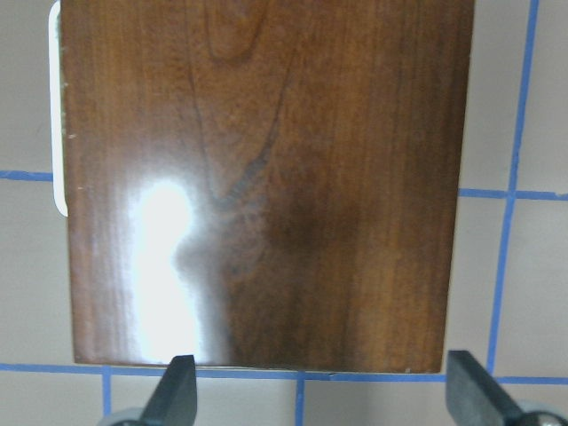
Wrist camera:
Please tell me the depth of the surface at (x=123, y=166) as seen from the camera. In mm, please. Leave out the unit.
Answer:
266
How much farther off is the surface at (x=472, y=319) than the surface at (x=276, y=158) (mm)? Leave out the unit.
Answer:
250
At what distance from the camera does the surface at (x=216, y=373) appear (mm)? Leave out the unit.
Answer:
512
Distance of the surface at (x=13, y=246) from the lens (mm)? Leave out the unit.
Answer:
483
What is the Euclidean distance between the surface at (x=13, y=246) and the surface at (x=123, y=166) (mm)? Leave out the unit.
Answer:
314
